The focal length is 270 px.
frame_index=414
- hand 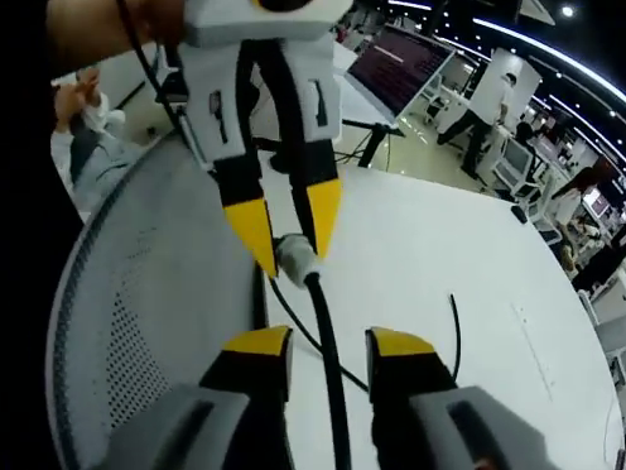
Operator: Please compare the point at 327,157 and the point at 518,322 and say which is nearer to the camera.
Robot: the point at 327,157
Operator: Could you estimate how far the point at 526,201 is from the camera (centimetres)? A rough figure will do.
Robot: 219 cm
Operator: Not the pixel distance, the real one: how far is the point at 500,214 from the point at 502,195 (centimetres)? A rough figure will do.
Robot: 232 cm
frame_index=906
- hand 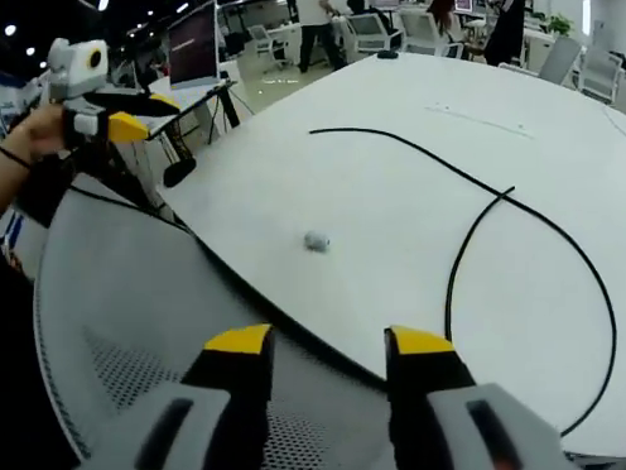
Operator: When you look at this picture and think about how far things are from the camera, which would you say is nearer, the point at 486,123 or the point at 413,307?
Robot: the point at 413,307
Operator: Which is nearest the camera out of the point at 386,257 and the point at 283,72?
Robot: the point at 386,257
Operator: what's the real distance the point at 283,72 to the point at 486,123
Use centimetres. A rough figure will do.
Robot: 431 cm
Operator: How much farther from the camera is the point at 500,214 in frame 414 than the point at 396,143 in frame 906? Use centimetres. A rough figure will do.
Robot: 35 cm
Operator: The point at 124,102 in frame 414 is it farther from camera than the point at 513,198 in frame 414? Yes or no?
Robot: no
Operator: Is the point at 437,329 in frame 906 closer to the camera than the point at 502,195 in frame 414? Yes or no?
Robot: yes
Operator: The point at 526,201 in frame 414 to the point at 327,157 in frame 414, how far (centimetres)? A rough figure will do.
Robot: 310 cm
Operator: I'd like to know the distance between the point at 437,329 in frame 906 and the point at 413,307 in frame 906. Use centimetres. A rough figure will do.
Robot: 4 cm
